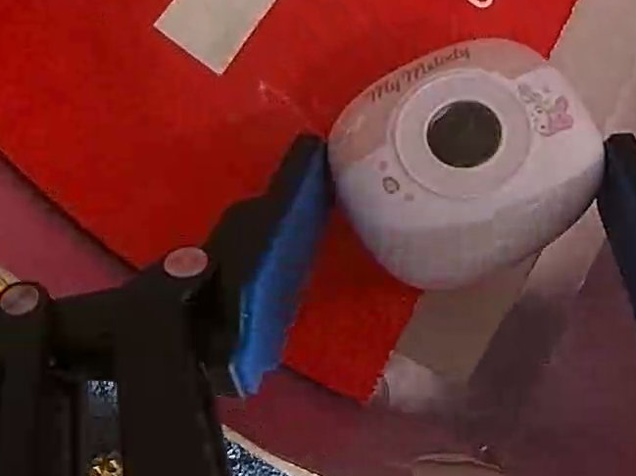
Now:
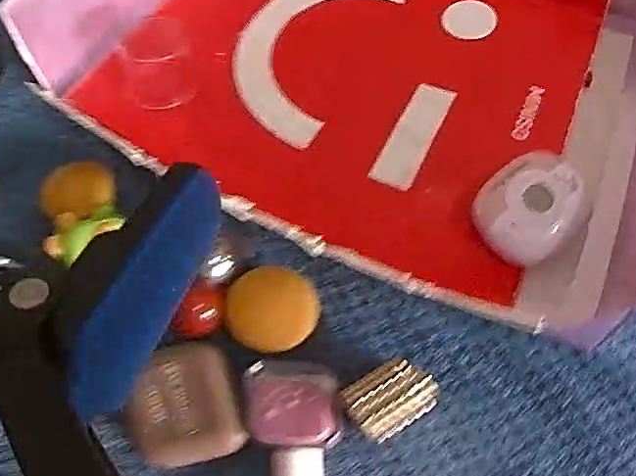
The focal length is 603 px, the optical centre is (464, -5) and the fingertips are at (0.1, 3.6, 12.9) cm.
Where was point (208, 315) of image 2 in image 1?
out of view
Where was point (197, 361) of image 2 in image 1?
out of view
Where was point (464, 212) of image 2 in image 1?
[318, 140]
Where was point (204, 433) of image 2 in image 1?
out of view
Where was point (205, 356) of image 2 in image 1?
out of view
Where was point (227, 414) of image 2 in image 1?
out of view
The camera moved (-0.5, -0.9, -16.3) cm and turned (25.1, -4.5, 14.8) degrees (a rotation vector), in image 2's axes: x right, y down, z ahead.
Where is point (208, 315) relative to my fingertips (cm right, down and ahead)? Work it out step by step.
Same point in image 1: out of view, so can't triangulate
Depth ≈ 19.7 cm
Right of the camera ≈ -10.1 cm
Down from the camera ≈ 12.6 cm
Offset = (right, down, depth) - fingertips = (-10.1, 12.6, 19.7) - (0.1, 3.6, 12.9) = (-10.2, 9.0, 6.8) cm
Between the fingers? no
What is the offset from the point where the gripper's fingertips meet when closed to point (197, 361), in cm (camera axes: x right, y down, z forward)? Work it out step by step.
Same point in image 1: out of view, so can't triangulate
Depth ≈ 18.0 cm
Right of the camera ≈ -10.1 cm
Down from the camera ≈ 13.9 cm
Offset = (right, down, depth) - fingertips = (-10.1, 13.9, 18.0) - (0.1, 3.6, 12.9) = (-10.2, 10.3, 5.1) cm
Between the fingers? no
